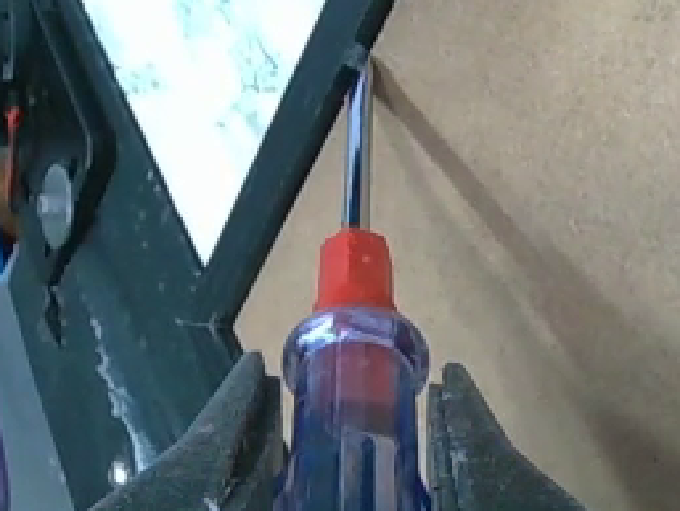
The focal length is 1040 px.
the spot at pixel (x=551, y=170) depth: 0.17 m
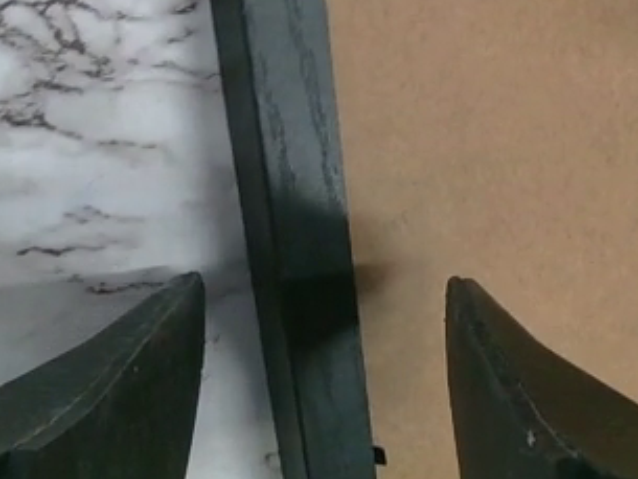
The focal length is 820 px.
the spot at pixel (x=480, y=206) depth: 0.17 m
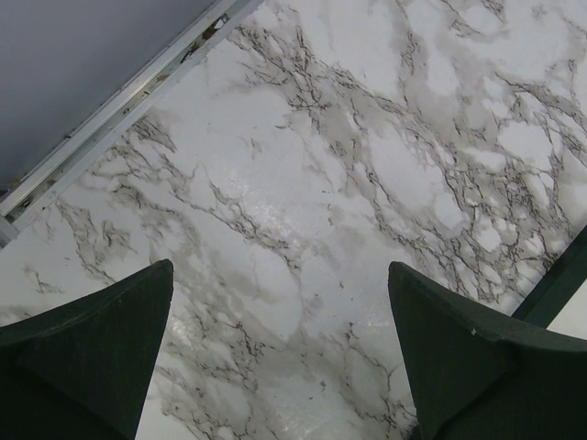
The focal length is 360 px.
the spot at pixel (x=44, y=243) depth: 0.28 m
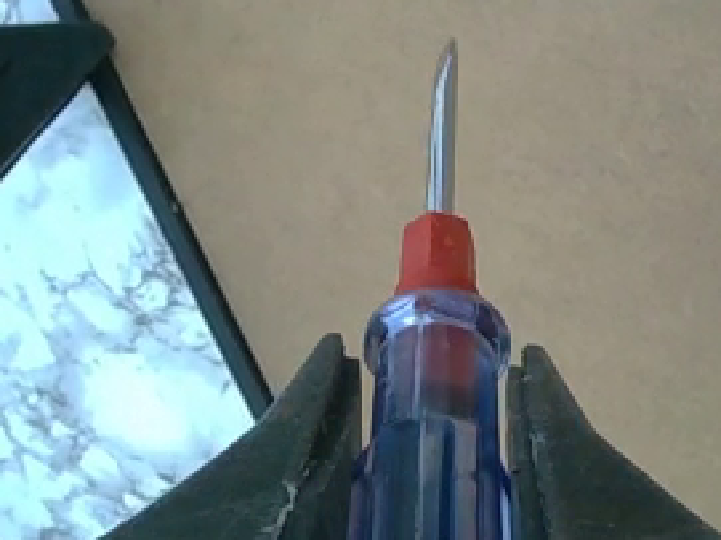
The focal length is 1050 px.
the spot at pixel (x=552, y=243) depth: 0.29 m
